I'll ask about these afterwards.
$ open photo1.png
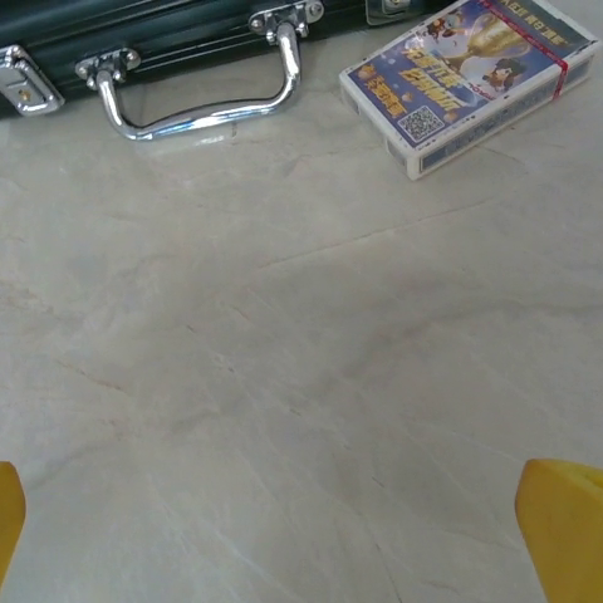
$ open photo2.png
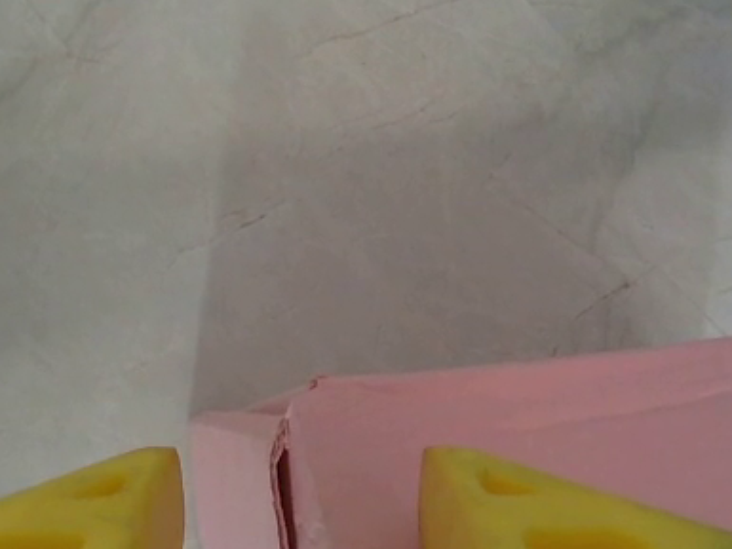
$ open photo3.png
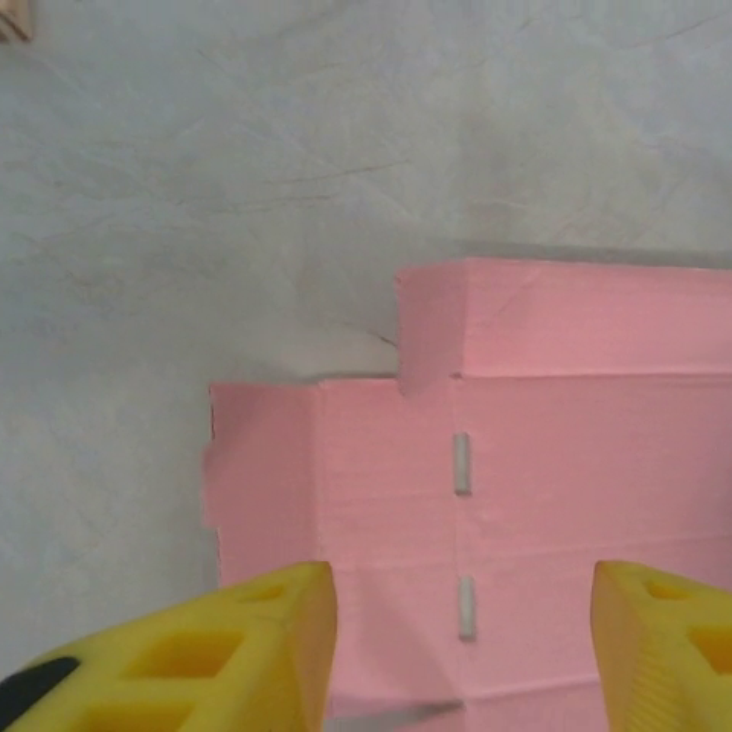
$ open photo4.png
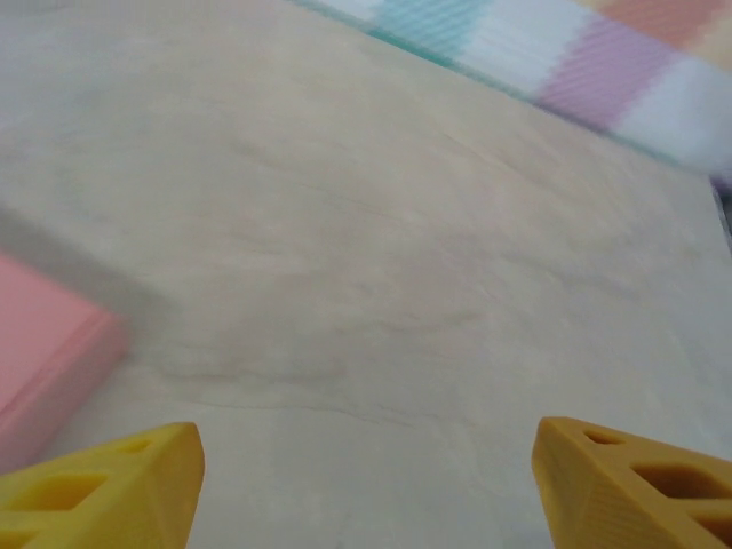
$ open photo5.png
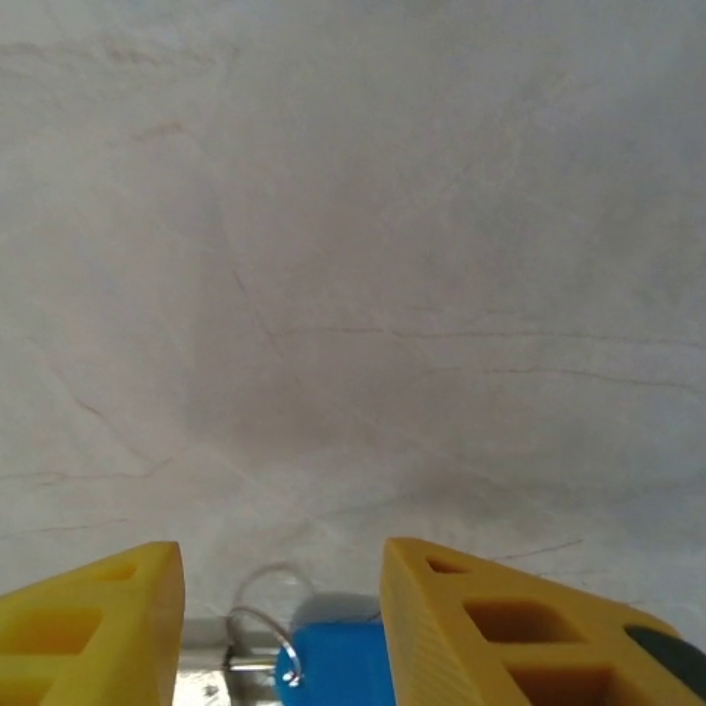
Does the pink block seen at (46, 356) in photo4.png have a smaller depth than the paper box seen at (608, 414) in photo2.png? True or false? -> False
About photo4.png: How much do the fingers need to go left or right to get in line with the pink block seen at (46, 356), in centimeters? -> Left 11.9cm
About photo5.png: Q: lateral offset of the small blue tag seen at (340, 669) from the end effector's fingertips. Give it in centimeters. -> Right 1.1cm
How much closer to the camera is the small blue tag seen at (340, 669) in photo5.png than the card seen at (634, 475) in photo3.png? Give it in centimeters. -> 10.2cm
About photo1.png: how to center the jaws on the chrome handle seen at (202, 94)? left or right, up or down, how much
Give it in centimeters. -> Left 3.4cm, then up 5.7cm
